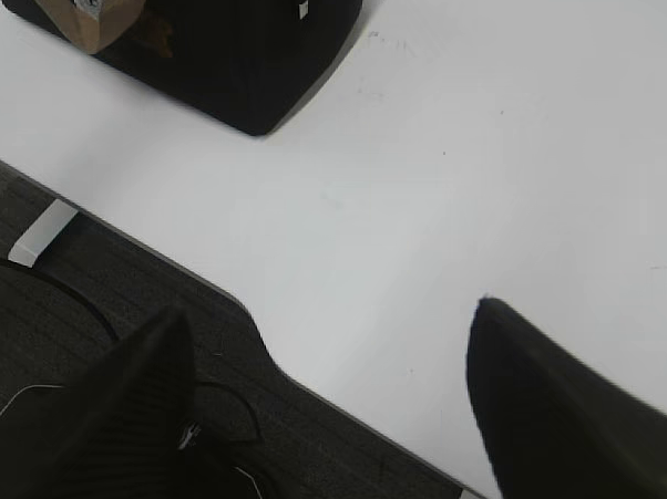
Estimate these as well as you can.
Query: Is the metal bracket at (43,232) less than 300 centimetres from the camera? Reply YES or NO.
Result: YES
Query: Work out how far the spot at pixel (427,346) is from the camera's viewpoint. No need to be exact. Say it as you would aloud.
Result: Thirty-one centimetres
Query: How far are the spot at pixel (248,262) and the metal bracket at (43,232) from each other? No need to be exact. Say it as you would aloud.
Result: One hundred seven centimetres
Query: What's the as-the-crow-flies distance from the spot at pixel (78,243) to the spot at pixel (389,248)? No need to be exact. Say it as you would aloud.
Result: One hundred seven centimetres
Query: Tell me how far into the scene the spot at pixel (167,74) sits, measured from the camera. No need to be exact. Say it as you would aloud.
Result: Thirty-six centimetres
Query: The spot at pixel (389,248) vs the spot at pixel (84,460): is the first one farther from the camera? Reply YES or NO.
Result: YES
